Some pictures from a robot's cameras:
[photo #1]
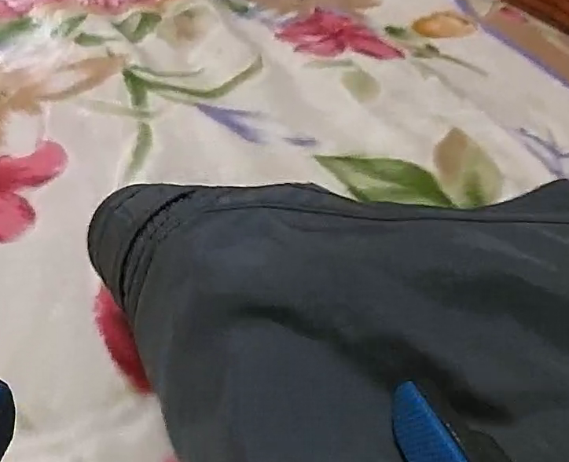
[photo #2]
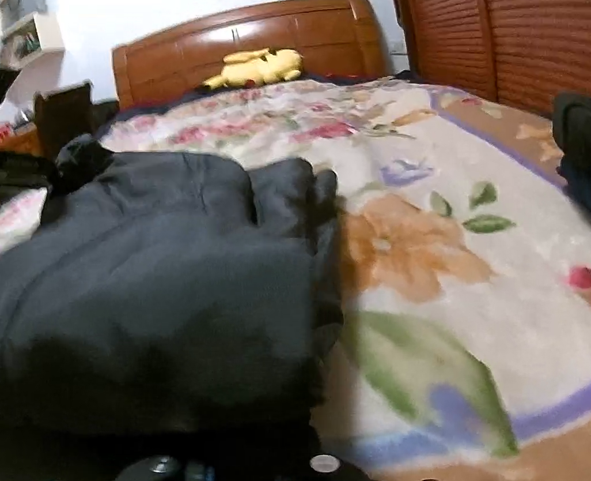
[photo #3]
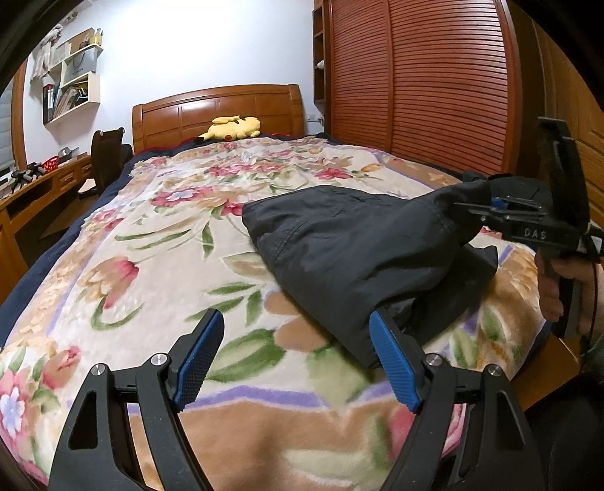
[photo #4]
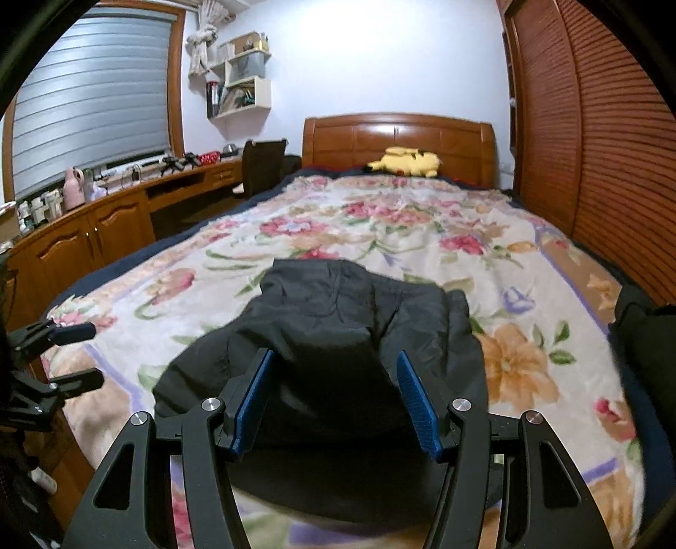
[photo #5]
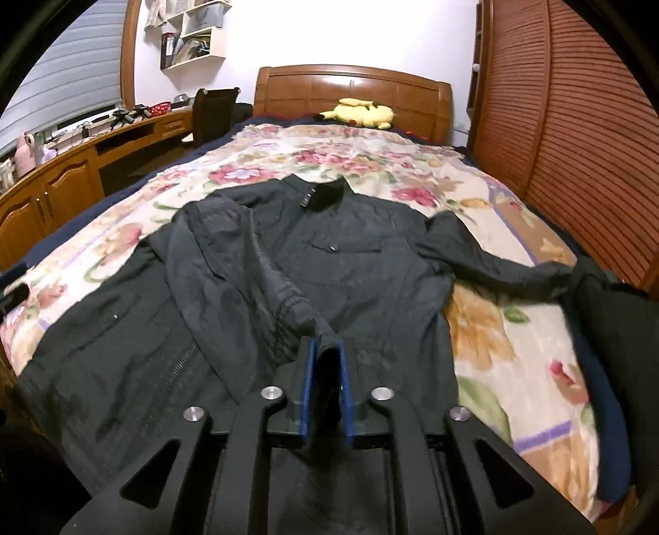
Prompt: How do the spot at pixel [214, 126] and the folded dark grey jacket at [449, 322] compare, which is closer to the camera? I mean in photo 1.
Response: The folded dark grey jacket at [449, 322]

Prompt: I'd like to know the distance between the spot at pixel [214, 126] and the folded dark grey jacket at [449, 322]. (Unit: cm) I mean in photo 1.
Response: 22.2 cm

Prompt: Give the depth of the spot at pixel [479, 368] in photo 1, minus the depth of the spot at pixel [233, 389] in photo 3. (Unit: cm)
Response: -4.1 cm

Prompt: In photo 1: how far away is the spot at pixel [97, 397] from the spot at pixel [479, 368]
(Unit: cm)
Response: 13.4 cm

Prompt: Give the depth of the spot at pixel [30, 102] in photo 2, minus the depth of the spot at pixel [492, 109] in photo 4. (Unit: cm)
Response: 31.0 cm

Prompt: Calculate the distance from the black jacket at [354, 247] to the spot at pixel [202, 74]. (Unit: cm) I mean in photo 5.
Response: 229.2 cm

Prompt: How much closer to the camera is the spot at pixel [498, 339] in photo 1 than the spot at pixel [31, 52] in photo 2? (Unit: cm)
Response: 136.2 cm

